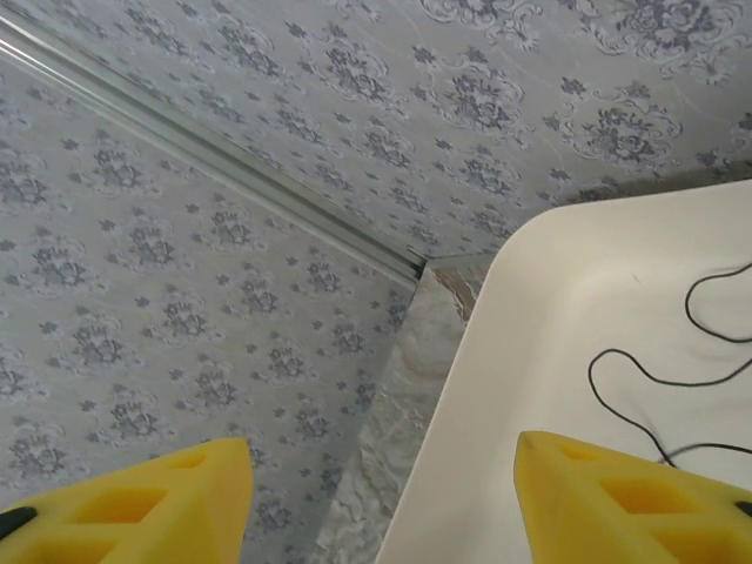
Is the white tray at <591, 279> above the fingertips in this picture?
yes
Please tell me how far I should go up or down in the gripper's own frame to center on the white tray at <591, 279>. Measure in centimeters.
down: 7.2 cm
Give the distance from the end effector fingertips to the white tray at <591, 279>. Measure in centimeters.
29.8 cm
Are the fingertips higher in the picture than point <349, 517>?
yes
